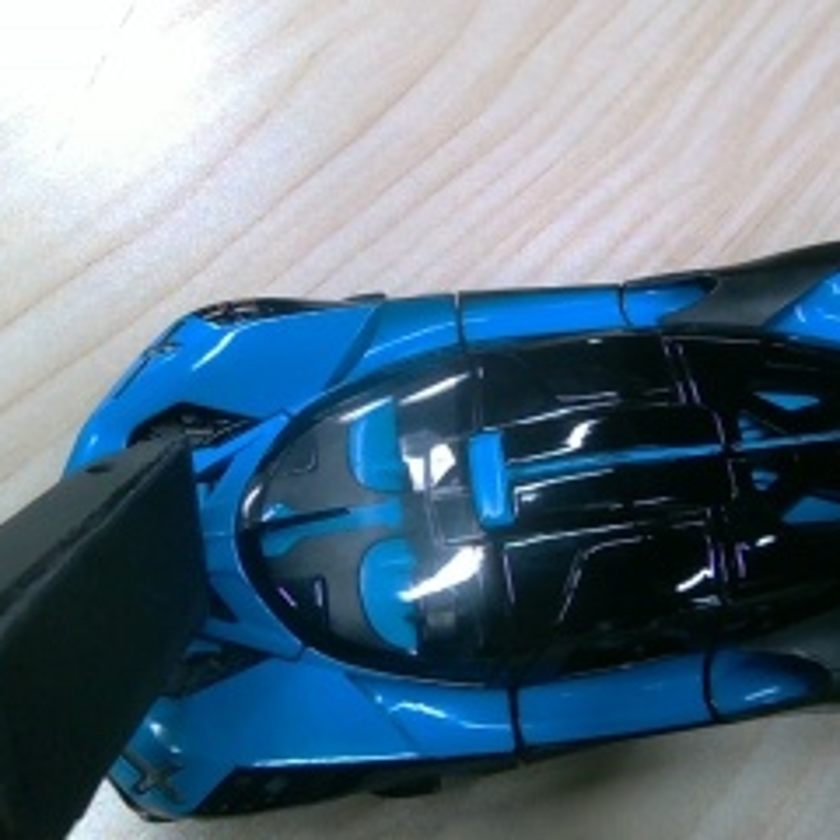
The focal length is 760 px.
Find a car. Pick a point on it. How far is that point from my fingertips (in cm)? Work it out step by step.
Where the fingertips would meet: pixel (544, 470), depth ≈ 11.4 cm
Car: pixel (558, 491), depth ≈ 9.5 cm
Ahead = object depth − fingertip depth = 9.5 − 11.4 = -1.9 cm
Right of the fingertips ≈ 0.0 cm
Down from the fingertips ≈ 0.1 cm
Total distance = √(ahead² + right² + down²) = √((-1.9)² + 0.0² + 0.1²) = 1.9 cm
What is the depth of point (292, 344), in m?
0.108
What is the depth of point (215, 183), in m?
0.147
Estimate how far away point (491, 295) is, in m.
0.114
